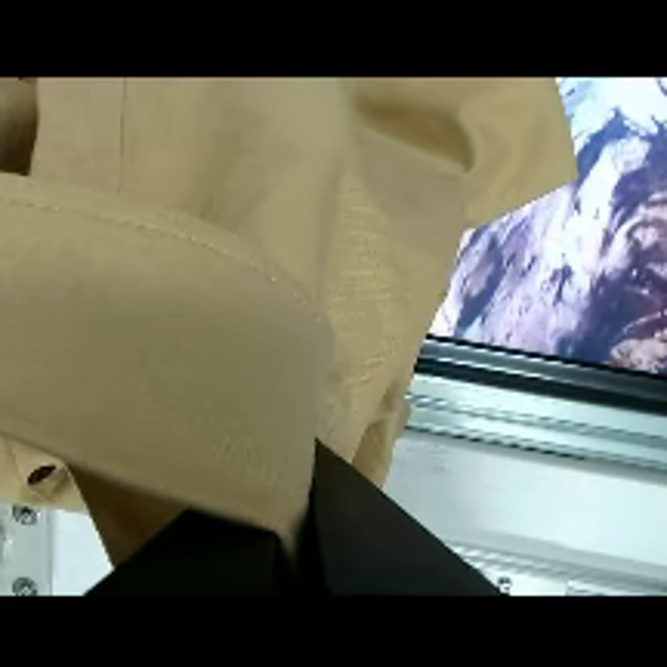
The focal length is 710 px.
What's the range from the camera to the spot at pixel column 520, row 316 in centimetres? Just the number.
45.6
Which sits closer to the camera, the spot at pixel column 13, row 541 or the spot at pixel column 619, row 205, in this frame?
spot at pixel column 619, row 205
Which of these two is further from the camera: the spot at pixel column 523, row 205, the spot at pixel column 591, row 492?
spot at pixel column 591, row 492
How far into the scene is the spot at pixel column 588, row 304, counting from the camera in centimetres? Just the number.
45.1
